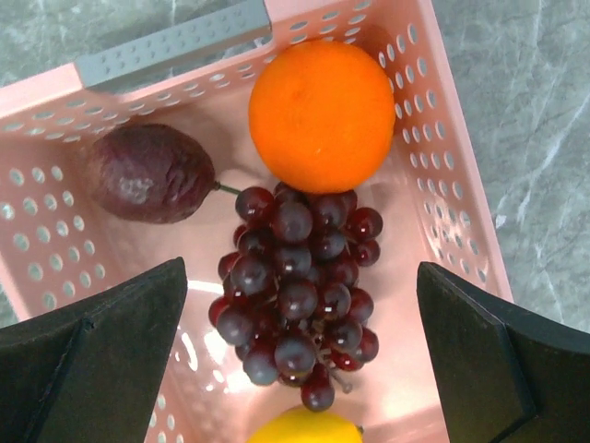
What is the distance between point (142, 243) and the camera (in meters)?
0.255

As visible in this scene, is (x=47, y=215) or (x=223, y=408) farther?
(x=223, y=408)

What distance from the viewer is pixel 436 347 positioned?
0.402ft

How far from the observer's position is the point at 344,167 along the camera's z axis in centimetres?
18.5

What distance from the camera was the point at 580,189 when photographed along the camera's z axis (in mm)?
260

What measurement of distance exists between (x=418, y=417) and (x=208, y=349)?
0.156 metres

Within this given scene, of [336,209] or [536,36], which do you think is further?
[536,36]

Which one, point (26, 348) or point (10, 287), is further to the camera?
point (10, 287)

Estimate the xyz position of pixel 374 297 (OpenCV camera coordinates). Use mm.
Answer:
(54, 51, 267)

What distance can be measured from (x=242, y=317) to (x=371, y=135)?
108 millimetres

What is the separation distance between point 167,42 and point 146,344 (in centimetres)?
11.5

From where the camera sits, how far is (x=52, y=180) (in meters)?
0.220

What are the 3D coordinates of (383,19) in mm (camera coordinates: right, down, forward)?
(41, -95, 184)

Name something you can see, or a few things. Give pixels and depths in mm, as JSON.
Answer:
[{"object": "small dark reddish-purple round fruit", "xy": [150, 173], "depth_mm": 199}]

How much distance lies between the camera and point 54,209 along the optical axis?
8.45 inches

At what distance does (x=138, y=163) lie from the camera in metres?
0.198

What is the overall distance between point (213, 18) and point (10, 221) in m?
0.126

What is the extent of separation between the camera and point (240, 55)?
0.194 metres
